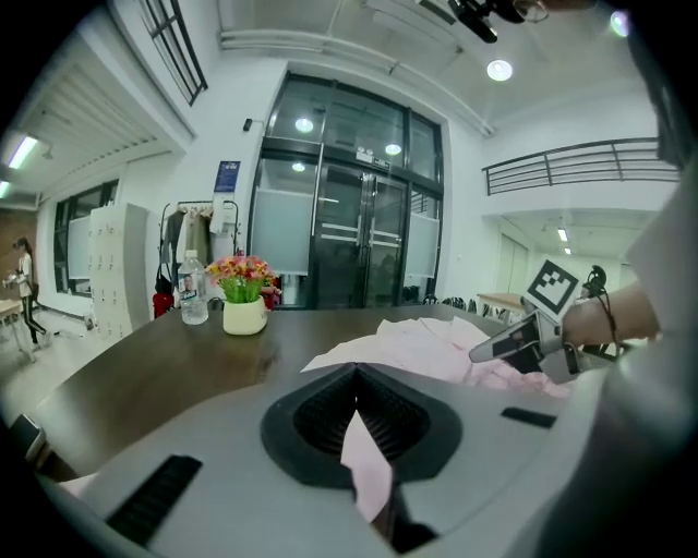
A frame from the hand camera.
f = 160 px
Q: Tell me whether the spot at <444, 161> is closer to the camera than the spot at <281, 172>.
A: no
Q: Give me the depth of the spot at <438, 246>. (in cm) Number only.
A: 321
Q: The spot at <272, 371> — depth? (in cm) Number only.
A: 24
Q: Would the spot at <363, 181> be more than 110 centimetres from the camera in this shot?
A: yes
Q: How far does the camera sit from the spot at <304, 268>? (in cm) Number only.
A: 248
